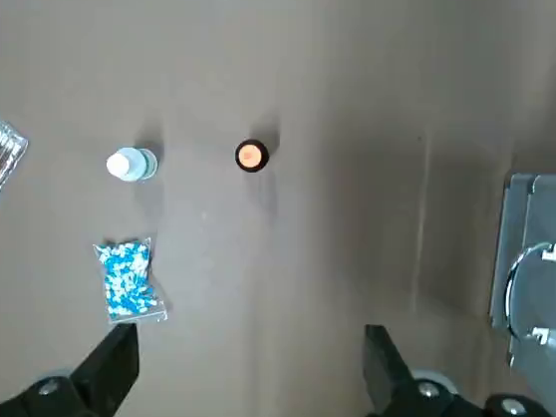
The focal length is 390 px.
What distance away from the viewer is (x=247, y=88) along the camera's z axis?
1.879 feet

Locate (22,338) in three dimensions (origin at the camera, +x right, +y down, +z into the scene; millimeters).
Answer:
(-413, 210, 615)

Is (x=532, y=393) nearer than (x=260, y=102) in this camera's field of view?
No

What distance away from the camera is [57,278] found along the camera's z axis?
1.982ft

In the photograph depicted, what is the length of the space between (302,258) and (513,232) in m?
0.305

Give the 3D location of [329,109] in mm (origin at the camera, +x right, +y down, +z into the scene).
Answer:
(77, -149, 579)

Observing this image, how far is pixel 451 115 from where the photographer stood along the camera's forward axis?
1.910 feet

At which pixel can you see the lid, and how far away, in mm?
[541, 280], 438 mm

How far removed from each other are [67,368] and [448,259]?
639 mm

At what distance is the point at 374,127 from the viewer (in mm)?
583

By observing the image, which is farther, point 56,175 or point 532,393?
point 532,393

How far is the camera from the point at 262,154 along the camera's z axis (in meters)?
0.504

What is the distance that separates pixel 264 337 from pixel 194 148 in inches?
12.54

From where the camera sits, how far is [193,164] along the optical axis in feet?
1.921

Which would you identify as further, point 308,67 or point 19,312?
point 19,312

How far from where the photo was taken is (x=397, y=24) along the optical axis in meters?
0.565

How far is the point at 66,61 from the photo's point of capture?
563mm

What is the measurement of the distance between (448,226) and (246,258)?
31.9 centimetres
